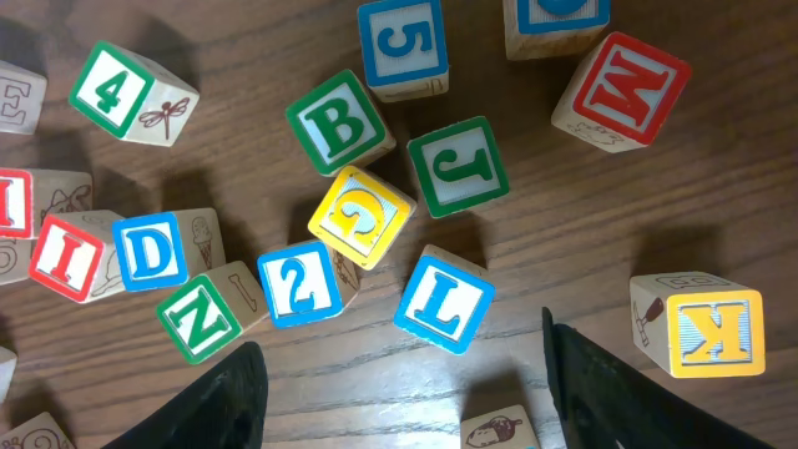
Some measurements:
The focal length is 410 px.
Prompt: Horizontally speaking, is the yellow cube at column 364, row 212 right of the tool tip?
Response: No

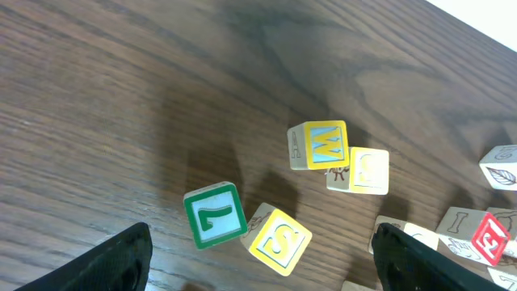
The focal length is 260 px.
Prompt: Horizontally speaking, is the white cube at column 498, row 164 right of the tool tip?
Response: Yes

